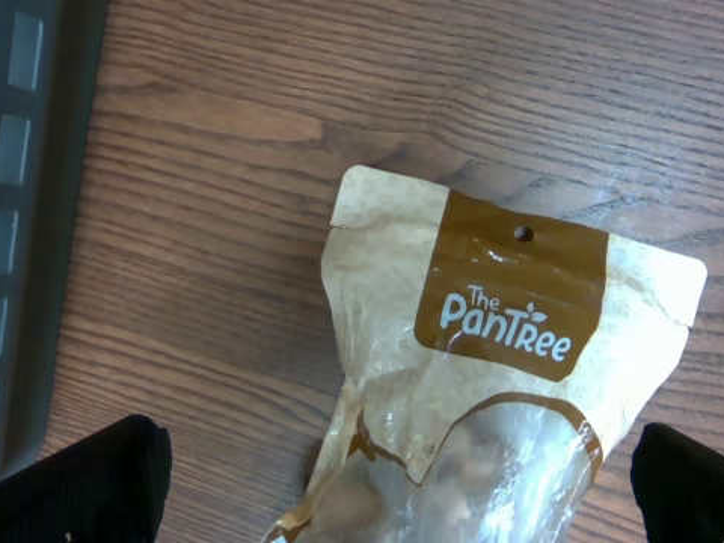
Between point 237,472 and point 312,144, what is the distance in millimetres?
166

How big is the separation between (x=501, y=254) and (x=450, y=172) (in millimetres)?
47

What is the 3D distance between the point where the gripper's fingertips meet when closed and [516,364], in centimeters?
10.2

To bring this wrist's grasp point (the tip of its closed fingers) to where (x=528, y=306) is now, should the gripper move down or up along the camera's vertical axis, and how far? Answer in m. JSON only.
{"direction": "up", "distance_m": 0.021}

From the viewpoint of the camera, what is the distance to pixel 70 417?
10.50 inches

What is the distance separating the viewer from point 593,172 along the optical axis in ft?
0.653

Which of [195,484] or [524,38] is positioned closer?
[524,38]

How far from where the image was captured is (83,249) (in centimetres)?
25.3

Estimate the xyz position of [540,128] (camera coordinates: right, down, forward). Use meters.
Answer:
(0.075, -0.060, 0.201)

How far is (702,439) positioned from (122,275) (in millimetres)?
279

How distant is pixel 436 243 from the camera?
188mm

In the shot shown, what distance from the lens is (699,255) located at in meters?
0.194

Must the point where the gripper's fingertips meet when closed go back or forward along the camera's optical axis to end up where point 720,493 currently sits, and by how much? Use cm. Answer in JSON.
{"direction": "back", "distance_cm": 2.7}

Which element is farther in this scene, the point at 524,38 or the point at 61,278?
the point at 61,278

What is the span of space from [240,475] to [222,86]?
189 millimetres

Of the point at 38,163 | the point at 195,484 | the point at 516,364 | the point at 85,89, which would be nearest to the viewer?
the point at 516,364

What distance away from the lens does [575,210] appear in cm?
20.2

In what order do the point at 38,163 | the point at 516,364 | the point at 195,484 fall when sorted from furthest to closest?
the point at 195,484 > the point at 38,163 > the point at 516,364

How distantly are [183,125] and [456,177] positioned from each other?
0.129 meters

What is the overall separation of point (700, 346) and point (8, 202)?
285 millimetres

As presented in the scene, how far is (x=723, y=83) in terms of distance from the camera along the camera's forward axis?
7.27 inches

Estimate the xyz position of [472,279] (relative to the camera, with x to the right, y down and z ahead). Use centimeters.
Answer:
(4.2, 0.3, 18.2)

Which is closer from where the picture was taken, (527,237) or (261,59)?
(527,237)

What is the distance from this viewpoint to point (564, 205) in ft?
0.665

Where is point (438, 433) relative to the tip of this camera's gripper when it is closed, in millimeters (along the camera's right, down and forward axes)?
(24, 28, 91)

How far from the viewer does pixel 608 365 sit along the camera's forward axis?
19.0 cm

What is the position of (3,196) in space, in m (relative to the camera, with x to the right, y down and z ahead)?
(-0.134, -0.028, 0.192)
